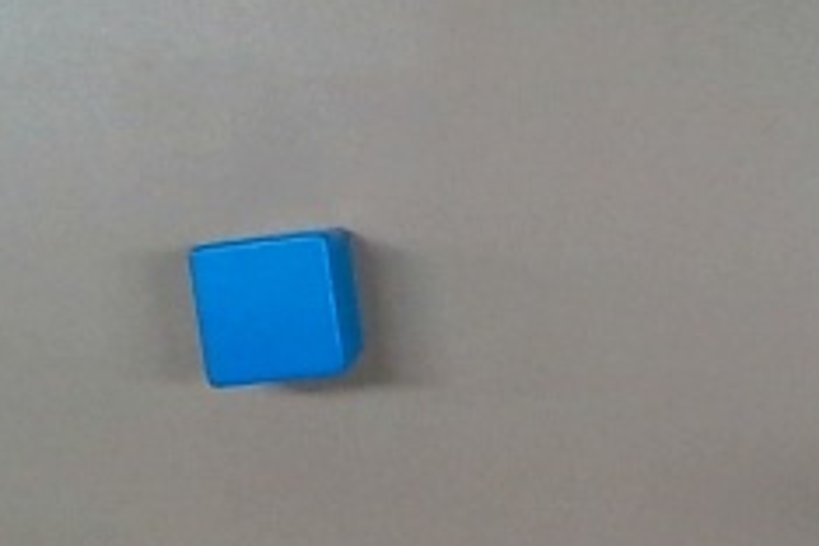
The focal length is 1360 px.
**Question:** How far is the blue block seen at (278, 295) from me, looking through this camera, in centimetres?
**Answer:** 45.8 centimetres

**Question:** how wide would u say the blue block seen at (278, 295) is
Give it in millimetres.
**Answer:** 56 millimetres

